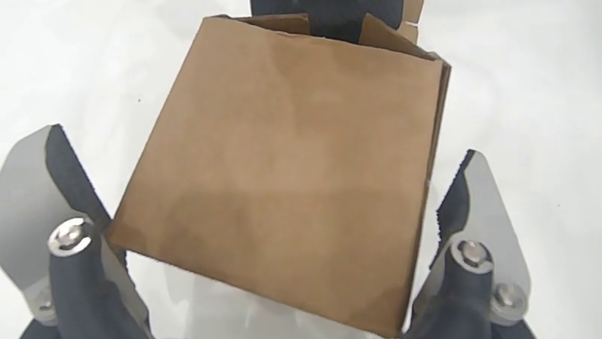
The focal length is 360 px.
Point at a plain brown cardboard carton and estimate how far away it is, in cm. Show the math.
Location: (282, 172)
Endpoints: (163, 106), (426, 193)
Apparent span = √((426 - 163)² + (193 - 106)²) = 277 px
True span ≈ 8.2 cm
Distance from the camera = focal length · true span / apparent span = 360 · 8.2 / 277 = 10.7 cm
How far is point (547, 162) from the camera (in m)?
0.173
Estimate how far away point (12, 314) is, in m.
0.168
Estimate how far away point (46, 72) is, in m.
0.226
